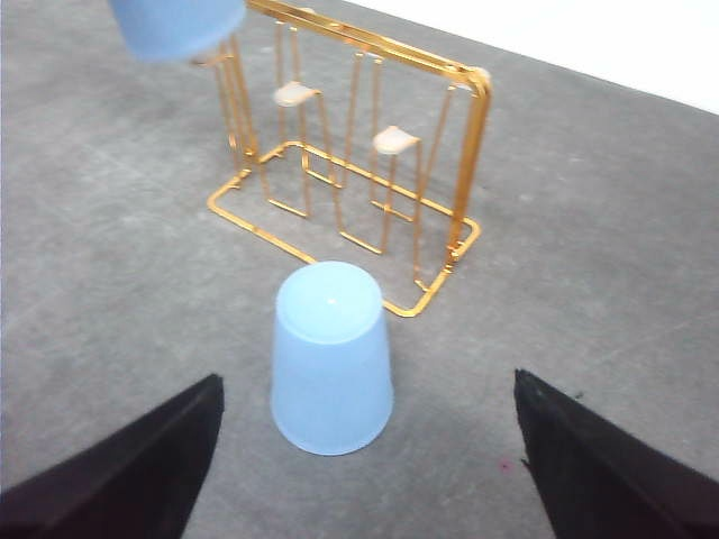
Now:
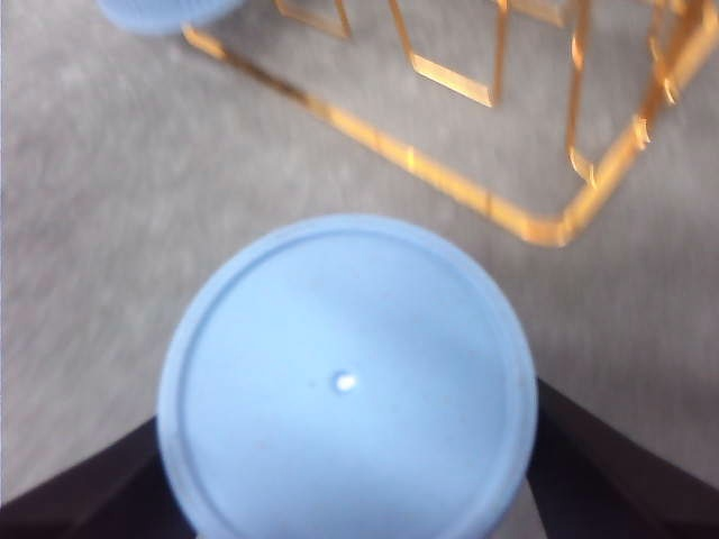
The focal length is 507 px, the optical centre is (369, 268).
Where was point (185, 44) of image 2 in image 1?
[209, 210]
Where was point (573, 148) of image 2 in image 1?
[417, 276]
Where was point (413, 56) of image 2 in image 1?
[342, 229]
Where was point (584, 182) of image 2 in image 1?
[423, 291]
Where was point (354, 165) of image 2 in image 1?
hidden
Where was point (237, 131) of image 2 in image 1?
[242, 258]
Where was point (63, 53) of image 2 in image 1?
[123, 207]
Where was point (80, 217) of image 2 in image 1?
[141, 298]
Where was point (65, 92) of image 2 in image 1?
[126, 229]
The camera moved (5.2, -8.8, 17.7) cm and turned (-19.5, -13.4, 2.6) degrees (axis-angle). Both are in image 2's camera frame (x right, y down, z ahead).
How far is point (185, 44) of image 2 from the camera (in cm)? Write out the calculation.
Match in image 1: (209, 210)
Lens distortion: small
Corrected for the turn = (209, 210) rotated by (19.5, 13.4, -2.6) degrees = (318, 33)
Shift in x = 318 - 185 = 133 px
Pixels from centre = 318 - 369 = -51 px
Depth = (focal length * move right - pixels from centre * move ahead) / shift = (507 * 5.2 - (-51) * 17.7) / 133 = (2636.4 - (-902.7)) / 133 = 3539.1 / 133 = 26.6 cm
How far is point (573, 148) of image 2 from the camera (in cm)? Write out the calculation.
Match in image 1: (417, 276)
Lens distortion: small
Corrected for the turn = (417, 276) rotated by (19.5, 13.4, -2.6) degrees = (546, 87)
Shift in y = 87 - 148 = -61 px
Pixels from centre = 87 - 268 = -181 px
Depth = (focal length * move down - pixels from centre * move ahead) / shift = (507 * (-8.8) - (-181) * 17.7) / (-61) = (-4461.6 - (-3203.7)) / (-61) = -1257.9 / (-61) = 20.6 cm
